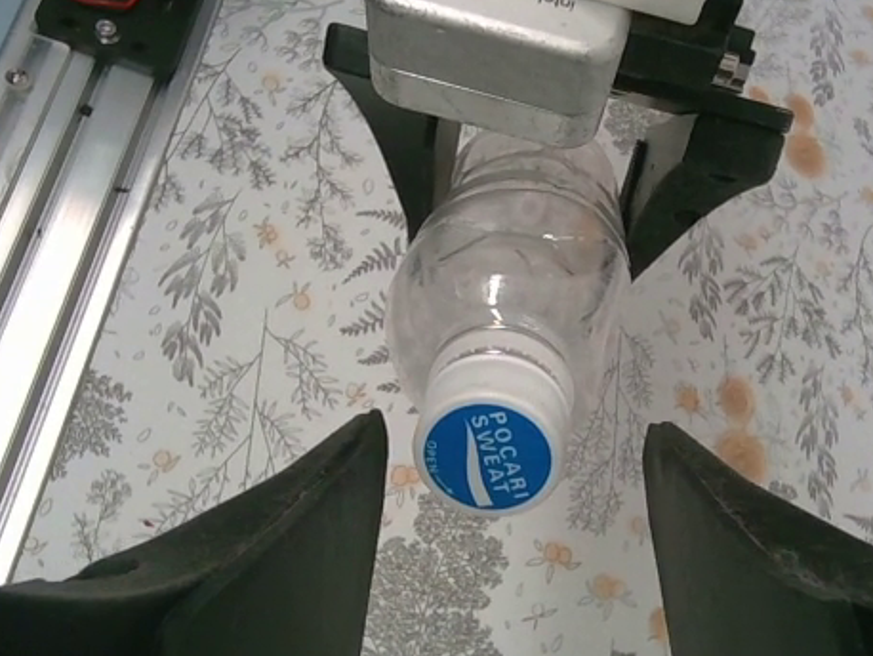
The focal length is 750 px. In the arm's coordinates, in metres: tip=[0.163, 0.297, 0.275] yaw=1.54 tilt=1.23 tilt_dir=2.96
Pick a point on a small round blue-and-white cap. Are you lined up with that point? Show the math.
Small round blue-and-white cap: pixel (488, 454)
Spot straight below the gripper: (515, 438)
Error right in the picture ≈ -0.007 m
Error up in the picture ≈ -0.004 m
Picture right, in the arm's axes = (cos(yaw), sin(yaw)) = (cos(1.54), sin(1.54)) = (0.031, 1.000)
Picture up, in the arm's axes = (-sin(yaw), cos(yaw)) = (-1.000, 0.031)
Move = error right · picture right + error up · picture up = -0.007 · (0.031, 1.000) + (-0.004) · (-1.000, 0.031) = (0.004, -0.007) m
Target = tip + move = (0.163, 0.297) + (0.004, -0.007) = (0.167, 0.290) m
Length of the move = √(0.004² + (-0.007)²) = 0.008 m
Lined up (within 0.02 m)? 0.008 < 0.02, so yes
